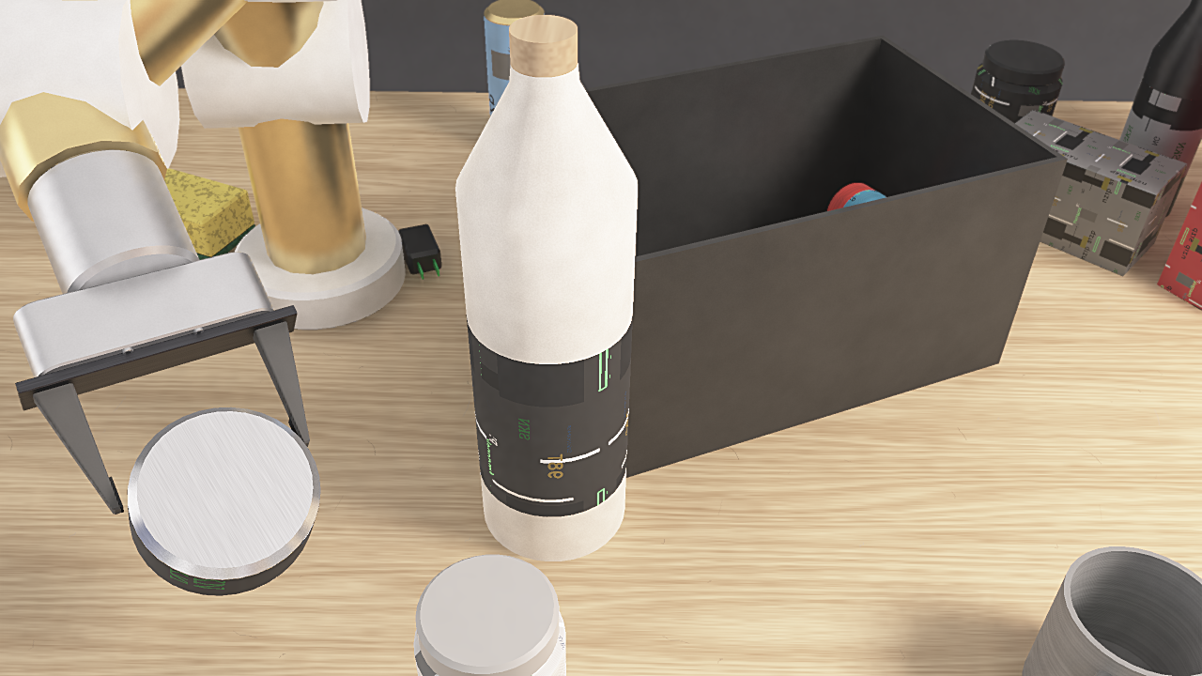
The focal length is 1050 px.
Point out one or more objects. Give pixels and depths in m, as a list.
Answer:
- box [1104, 193]: 0.830 m
- plug [420, 250]: 0.834 m

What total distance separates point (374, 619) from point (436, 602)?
188mm

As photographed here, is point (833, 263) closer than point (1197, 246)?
Yes

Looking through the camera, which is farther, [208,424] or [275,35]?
[275,35]

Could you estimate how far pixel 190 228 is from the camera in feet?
2.736

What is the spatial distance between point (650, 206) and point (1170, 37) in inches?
17.42

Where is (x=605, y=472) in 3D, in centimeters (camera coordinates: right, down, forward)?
(0.2, 7.6, 59.2)

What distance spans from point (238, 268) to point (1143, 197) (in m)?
0.665

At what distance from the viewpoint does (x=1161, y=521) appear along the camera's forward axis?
65.3 cm

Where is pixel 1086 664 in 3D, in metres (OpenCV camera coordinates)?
(0.232, 0.156, 0.502)

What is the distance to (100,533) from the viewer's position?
2.084ft

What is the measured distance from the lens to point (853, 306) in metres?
0.662

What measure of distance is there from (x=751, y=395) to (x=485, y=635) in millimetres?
312

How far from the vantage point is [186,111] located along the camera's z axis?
105.0 cm

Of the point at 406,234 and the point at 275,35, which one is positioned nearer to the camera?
the point at 275,35

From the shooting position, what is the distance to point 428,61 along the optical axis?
4.130 feet

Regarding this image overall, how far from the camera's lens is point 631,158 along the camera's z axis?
0.770m

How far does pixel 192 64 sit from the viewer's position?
2.173 feet
